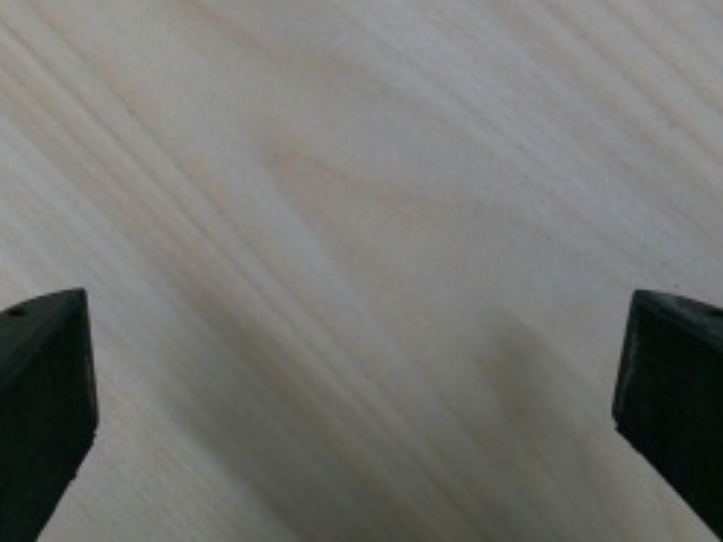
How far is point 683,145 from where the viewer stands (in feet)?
0.41

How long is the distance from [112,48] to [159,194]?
0.03 m

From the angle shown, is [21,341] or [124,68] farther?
[124,68]

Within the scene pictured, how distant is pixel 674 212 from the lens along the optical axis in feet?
0.41

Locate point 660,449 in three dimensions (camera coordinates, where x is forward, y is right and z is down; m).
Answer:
(0.089, 0.040, 0.024)

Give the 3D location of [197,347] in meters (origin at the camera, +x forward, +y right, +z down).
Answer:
(0.118, -0.031, 0.014)

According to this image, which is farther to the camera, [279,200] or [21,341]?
[279,200]

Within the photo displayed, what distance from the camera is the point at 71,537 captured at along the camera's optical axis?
11.3cm

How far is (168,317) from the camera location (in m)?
0.12

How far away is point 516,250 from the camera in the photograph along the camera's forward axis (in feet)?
0.40

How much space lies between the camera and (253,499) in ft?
0.38

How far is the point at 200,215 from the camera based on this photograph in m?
0.12

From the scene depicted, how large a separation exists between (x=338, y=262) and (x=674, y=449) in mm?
62

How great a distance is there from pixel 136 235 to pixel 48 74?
0.122ft

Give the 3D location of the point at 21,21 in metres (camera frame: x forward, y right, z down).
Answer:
(0.122, -0.068, -0.050)

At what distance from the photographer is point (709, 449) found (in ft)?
0.26

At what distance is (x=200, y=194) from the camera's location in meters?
0.12

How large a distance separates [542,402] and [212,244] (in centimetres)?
6.8

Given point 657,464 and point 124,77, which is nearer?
point 657,464

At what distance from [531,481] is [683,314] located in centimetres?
4.9

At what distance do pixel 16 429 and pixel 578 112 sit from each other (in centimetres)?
11.0
